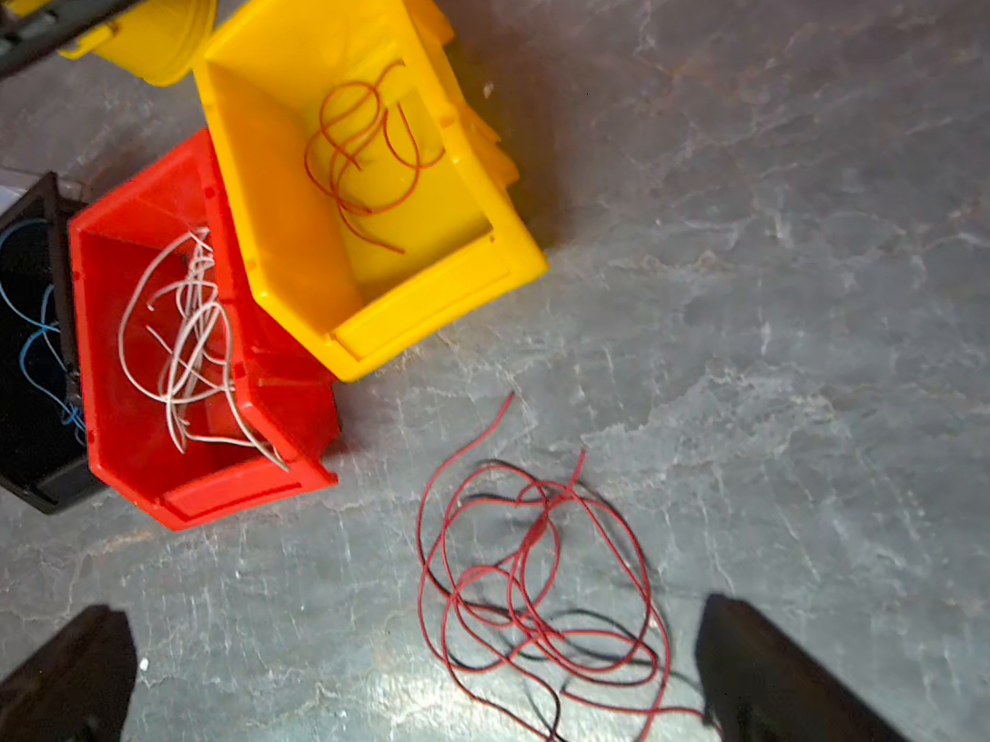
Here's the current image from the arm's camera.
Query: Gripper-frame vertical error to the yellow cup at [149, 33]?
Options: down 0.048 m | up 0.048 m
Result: up 0.048 m
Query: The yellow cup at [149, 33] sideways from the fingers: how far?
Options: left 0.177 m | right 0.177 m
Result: left 0.177 m
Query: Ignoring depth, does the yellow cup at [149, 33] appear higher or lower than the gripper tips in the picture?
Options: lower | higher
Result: higher
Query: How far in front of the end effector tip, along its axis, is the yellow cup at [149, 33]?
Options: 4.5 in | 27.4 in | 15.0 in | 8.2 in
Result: 15.0 in
